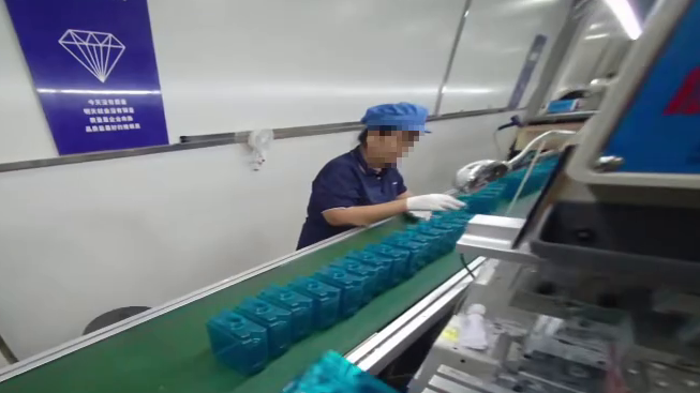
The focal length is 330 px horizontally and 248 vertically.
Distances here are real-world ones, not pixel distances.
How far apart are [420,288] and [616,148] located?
77.2cm

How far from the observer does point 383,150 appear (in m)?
1.530

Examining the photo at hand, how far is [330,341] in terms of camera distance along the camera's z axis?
0.625m

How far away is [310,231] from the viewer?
1.638 meters

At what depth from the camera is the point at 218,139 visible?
179.8 centimetres

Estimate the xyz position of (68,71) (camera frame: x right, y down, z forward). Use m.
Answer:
(-0.922, -0.597, 1.053)

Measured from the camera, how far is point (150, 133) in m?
1.377

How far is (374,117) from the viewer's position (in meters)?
1.498

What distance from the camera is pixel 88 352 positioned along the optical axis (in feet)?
1.415

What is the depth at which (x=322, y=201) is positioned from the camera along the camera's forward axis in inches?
59.13

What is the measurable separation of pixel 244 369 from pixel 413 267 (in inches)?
24.23

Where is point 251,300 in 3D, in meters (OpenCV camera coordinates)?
(-0.157, 0.241, 0.560)

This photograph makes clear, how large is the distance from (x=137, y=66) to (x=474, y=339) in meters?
1.526

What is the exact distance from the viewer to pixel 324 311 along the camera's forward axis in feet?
2.075

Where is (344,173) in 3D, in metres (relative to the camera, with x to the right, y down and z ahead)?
(-0.030, -0.113, 1.491)
